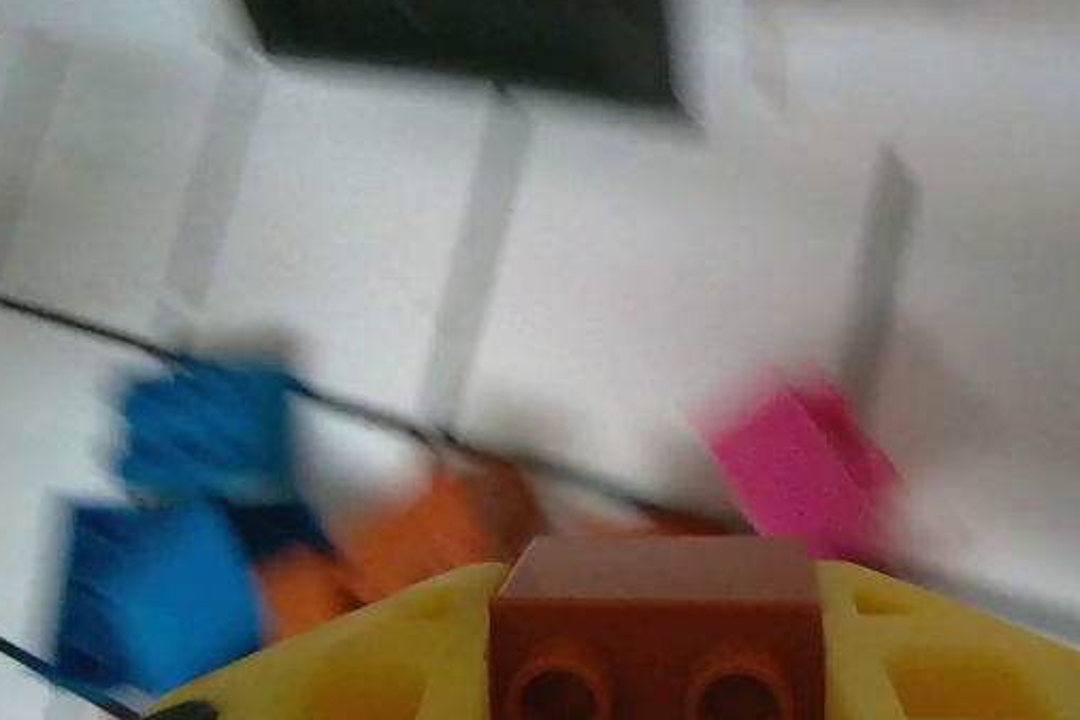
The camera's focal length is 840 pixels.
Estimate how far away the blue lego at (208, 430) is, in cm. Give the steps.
Physical size ≈ 4.3 cm
Edge pixels: (129, 429), (293, 433)
Size in pixels = √((293 − 129)² + (433 − 429)²) = 164 px
Distance from the camera = focal length × physical size ÷ size in pixels = 840 × 4.3 ÷ 164 = 22.0 cm
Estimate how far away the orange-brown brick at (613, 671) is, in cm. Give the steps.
Physical size ≈ 2.8 cm
Edge pixels: (491, 671), (823, 671)
Size in pixels = 823 − 491 = 332 px
Distance from the camera = focal length × physical size ÷ size in pixels = 840 × 2.8 ÷ 332 = 7.1 cm
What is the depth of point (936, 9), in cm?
18.1
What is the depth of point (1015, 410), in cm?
16.5
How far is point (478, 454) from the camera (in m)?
0.206
